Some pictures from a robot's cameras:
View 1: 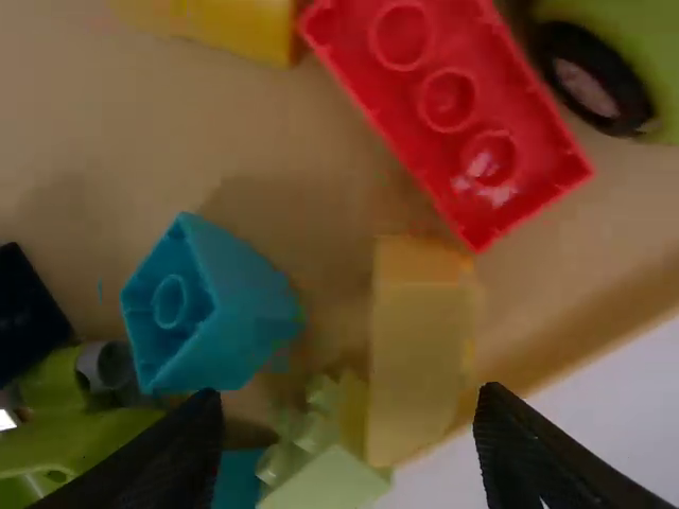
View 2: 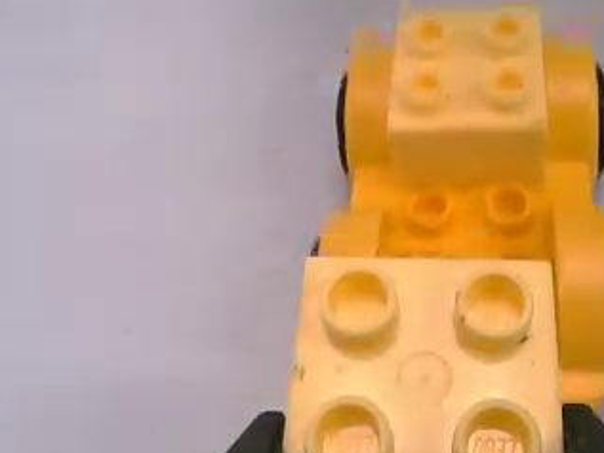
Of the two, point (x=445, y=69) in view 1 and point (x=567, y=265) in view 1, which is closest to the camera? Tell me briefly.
Should be point (x=445, y=69) in view 1.

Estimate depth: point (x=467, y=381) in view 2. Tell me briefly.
Its depth is about 8.7 cm.

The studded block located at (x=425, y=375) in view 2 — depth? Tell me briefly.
8.8 cm, roughly.

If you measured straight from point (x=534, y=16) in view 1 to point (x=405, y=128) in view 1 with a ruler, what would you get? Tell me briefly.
About 3.4 cm apart.

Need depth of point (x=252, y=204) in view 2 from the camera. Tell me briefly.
Close to 19.1 cm.

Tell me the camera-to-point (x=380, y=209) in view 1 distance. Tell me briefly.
About 10.9 cm.

